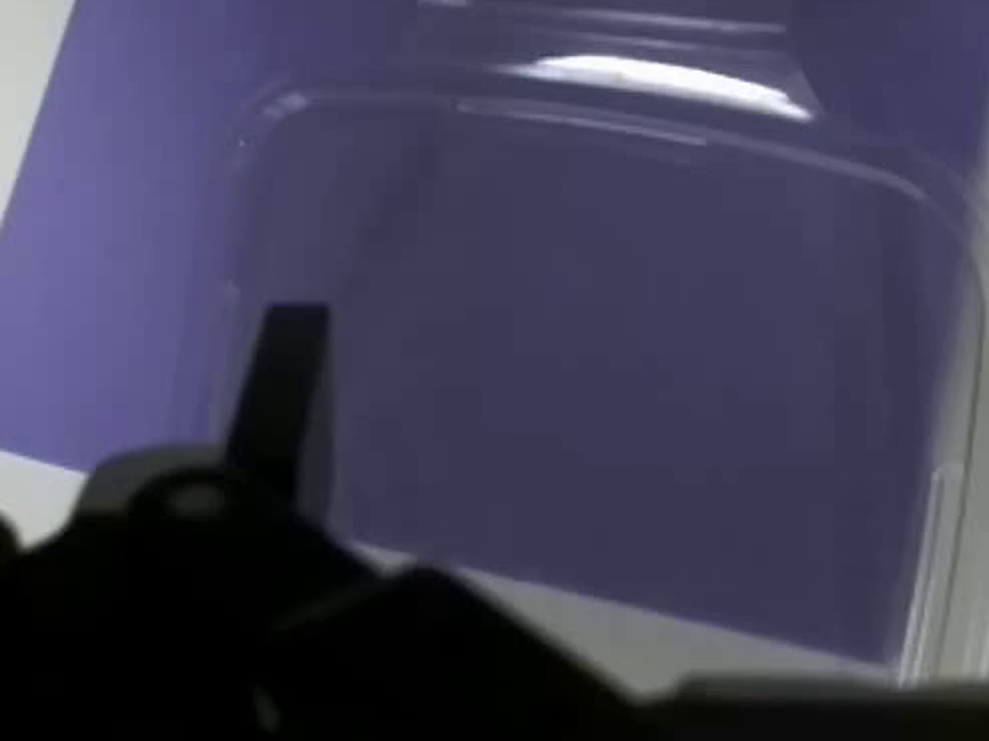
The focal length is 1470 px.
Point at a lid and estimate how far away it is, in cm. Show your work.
Location: (677, 352)
Endpoints: (566, 620), (673, 64)
Size in the image = sqrt((673 - 566)^2 + (620 - 64)^2) = 566 px
Physical size: about 11.5 cm
Depth = focal length * physical size / size in the image = 1470 * 11.5 / 566 = 29.9 cm
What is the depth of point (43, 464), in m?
0.376
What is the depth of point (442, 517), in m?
0.306
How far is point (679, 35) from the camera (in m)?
0.311
